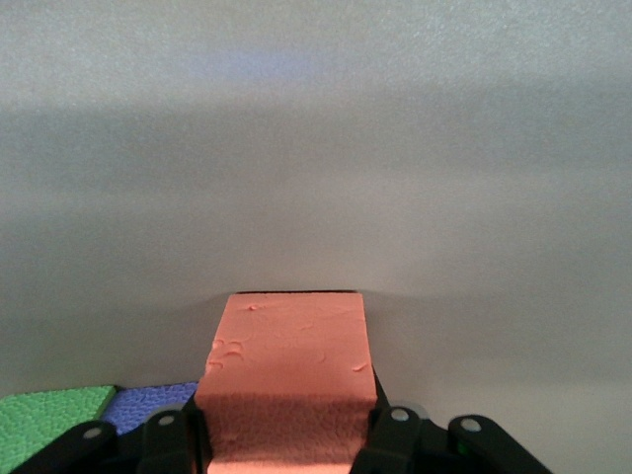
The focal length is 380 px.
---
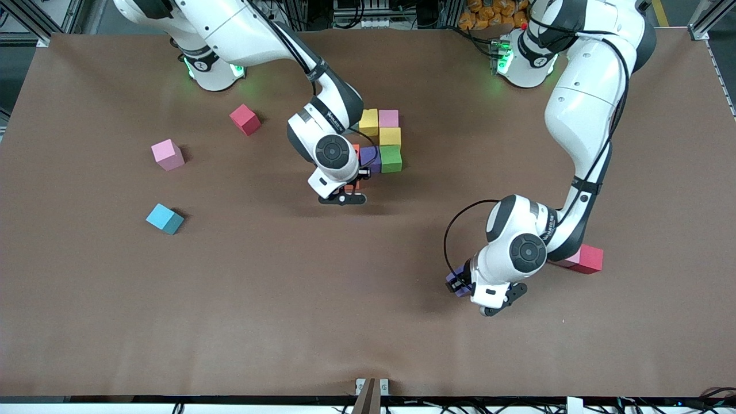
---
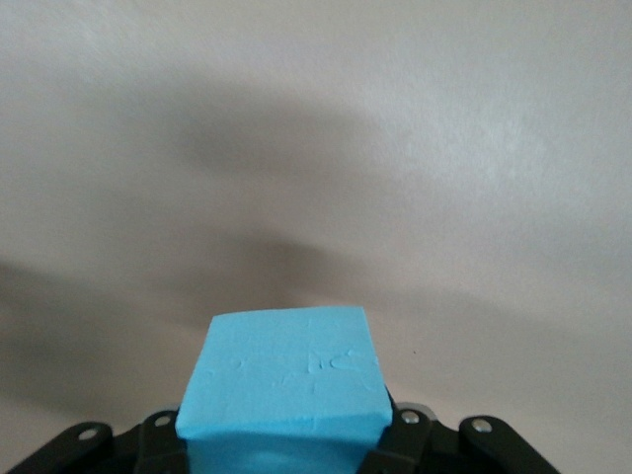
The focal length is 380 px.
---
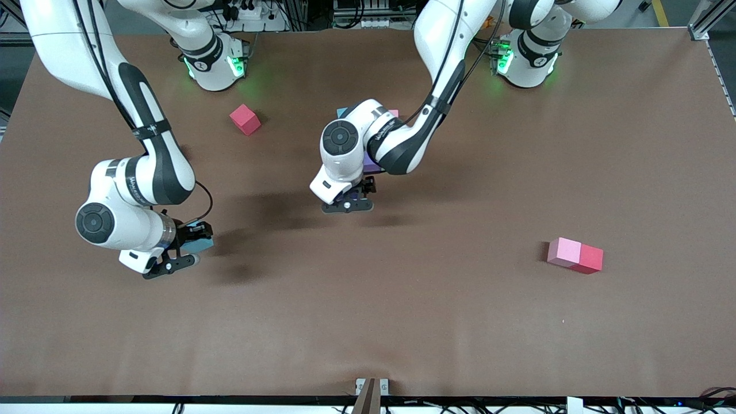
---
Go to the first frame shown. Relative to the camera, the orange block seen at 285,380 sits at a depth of twelve centimetres.
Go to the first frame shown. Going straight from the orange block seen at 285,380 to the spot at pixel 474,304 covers ten centimetres.
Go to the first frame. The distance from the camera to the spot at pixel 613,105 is fourteen centimetres.
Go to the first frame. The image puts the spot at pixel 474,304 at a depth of eighteen centimetres.
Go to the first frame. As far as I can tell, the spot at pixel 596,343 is nineteen centimetres from the camera.
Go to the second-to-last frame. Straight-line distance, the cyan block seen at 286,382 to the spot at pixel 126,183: nineteen centimetres.
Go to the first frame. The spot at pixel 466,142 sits fifteen centimetres from the camera.
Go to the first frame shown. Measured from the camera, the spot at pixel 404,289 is seventeen centimetres away.
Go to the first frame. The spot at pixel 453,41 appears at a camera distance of fourteen centimetres.
